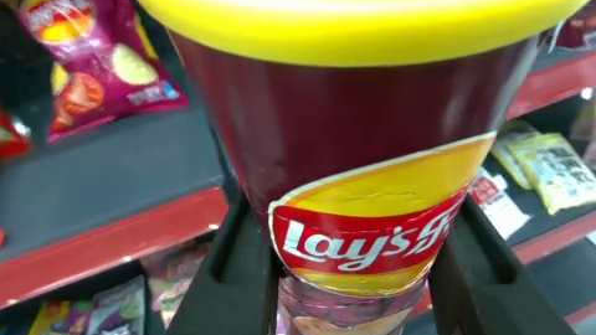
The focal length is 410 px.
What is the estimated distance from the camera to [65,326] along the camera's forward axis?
0.750m

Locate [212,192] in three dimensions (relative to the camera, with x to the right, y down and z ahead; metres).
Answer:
(-0.074, 0.023, 0.361)

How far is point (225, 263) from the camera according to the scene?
0.278 feet

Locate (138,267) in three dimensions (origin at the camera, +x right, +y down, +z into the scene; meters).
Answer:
(-0.316, 0.199, 0.817)

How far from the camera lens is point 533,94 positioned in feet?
1.344

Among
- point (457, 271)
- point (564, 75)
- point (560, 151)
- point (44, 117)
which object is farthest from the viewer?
point (560, 151)

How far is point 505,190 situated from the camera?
0.803 m

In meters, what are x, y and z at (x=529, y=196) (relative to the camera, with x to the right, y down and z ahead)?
(0.466, 0.059, 0.787)

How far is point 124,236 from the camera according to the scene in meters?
0.358

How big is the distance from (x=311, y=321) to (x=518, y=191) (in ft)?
2.709

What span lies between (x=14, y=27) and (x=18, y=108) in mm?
97

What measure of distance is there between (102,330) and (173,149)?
1.592ft

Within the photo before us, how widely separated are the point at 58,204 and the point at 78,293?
1.663 ft

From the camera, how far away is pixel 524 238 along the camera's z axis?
0.725 metres

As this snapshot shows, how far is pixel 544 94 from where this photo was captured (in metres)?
0.411

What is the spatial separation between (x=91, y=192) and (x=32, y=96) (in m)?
0.234

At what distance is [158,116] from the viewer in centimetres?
47.4

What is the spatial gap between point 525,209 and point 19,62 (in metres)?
0.865

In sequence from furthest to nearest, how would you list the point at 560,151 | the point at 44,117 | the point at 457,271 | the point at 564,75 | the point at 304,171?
the point at 560,151 > the point at 44,117 > the point at 564,75 > the point at 457,271 > the point at 304,171

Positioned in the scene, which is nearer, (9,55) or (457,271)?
(457,271)

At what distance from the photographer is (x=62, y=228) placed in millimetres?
363

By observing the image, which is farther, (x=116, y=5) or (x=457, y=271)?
(x=116, y=5)

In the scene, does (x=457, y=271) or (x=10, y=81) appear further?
(x=10, y=81)
